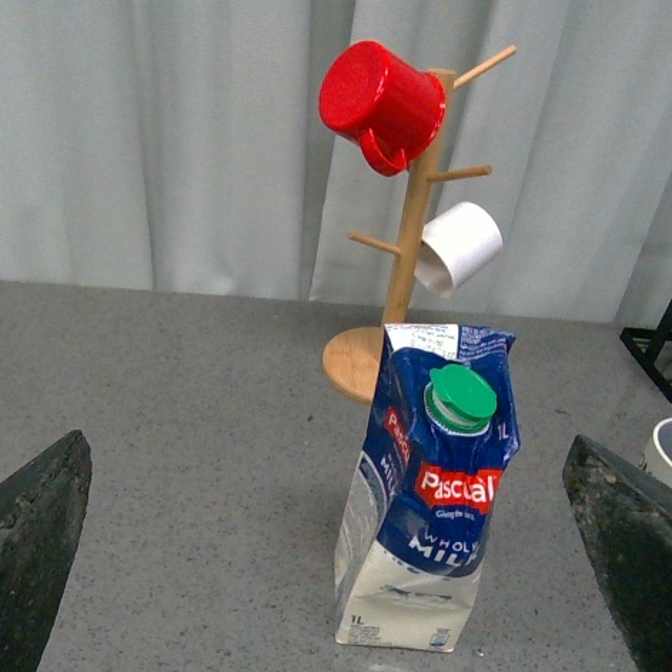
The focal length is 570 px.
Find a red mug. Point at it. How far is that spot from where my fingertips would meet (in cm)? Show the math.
Where the fingertips would meet: pixel (328, 453), depth: about 10.2 cm
Red mug: pixel (383, 104), depth: about 39.2 cm
Ahead = object depth - fingertip depth = 39.2 - 10.2 = 29.0 cm
Right of the fingertips: about 6.7 cm
Down from the fingertips: about -18.8 cm
Total distance = sqrt(ahead^2 + right^2 + down^2) = sqrt(29.0^2 + 6.7^2 + (-18.8)^2) = 35.2 cm
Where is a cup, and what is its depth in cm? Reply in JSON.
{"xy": [462, 240], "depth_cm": 51.4}
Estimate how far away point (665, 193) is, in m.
0.647
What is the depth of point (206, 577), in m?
0.386
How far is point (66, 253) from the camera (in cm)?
69.4
